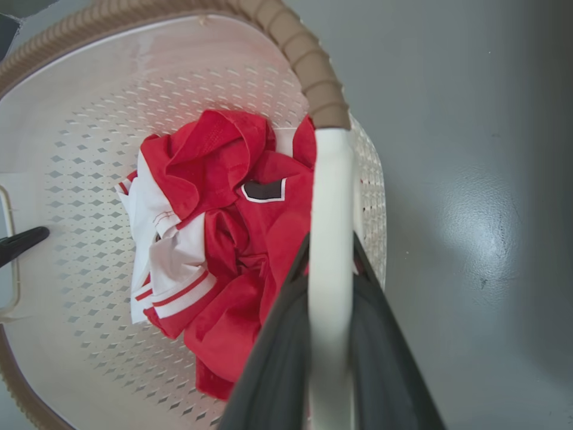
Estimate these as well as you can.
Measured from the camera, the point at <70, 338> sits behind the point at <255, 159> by 0.031 metres.
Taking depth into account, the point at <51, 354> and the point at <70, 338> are 0.015 metres apart.
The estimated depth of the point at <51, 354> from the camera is 0.219 metres.
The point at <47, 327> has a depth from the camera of 0.226 metres.
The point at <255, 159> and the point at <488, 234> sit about 0.176 metres from each other.
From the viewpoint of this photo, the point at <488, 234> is 0.198 metres away.
